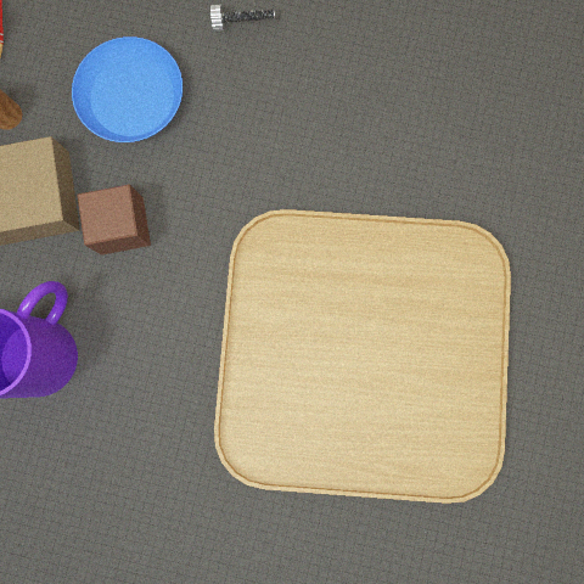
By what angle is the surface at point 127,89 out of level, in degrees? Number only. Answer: 0
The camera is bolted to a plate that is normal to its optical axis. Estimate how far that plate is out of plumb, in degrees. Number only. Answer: 81
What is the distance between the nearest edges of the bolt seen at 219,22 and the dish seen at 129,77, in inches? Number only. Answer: 2
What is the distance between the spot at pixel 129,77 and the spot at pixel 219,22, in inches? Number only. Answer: 4
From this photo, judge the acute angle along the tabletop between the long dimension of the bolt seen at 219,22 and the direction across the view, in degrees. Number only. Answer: 3
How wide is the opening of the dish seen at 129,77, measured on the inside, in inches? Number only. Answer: 4
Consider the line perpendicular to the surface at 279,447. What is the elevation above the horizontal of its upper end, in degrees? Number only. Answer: 90
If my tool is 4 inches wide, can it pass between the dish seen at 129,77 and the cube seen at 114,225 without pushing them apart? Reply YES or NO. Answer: NO
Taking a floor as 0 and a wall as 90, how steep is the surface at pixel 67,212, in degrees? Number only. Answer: 89
